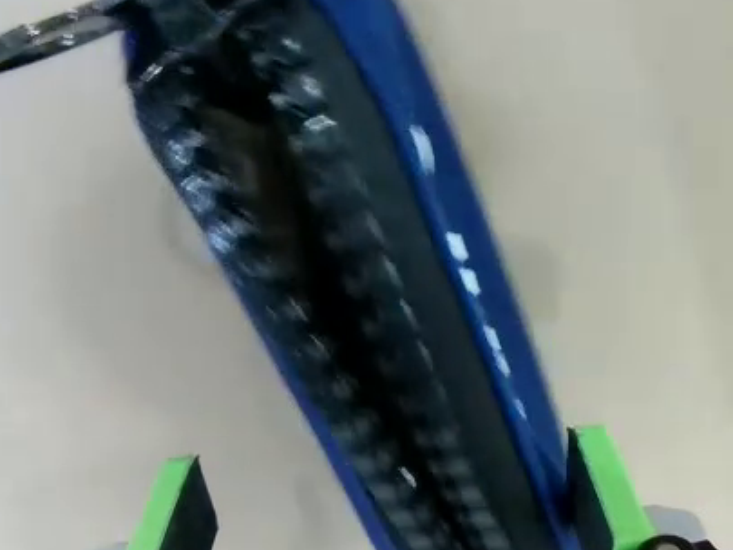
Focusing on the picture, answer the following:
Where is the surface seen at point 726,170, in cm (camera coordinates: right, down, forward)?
(12.9, -3.7, 20.9)

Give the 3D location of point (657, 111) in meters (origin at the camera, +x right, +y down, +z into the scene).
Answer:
(0.097, -0.055, 0.200)

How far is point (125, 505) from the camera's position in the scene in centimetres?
24.3

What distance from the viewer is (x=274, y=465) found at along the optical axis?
23.8 centimetres

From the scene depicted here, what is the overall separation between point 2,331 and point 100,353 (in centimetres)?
4.0

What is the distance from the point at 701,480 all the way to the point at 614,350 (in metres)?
0.09

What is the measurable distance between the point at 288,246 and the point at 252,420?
138 mm

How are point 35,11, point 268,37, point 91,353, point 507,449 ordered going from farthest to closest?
point 91,353 > point 35,11 > point 507,449 > point 268,37

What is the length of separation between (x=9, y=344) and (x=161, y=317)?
63mm

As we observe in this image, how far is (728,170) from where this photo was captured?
20.9 cm

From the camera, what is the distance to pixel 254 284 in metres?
0.11

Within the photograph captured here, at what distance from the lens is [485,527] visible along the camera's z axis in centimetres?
12.8

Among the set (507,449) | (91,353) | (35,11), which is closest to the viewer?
(507,449)

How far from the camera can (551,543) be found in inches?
5.37

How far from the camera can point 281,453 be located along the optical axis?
0.24 meters

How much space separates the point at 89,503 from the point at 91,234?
0.12 metres

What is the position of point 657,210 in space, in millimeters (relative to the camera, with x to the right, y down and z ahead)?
(101, -22, 213)

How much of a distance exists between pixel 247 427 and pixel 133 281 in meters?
0.07

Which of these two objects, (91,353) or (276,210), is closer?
(276,210)

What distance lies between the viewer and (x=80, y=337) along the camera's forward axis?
0.710ft

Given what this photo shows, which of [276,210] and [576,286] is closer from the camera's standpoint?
[276,210]

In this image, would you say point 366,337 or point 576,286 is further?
point 576,286

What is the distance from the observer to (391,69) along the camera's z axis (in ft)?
0.36
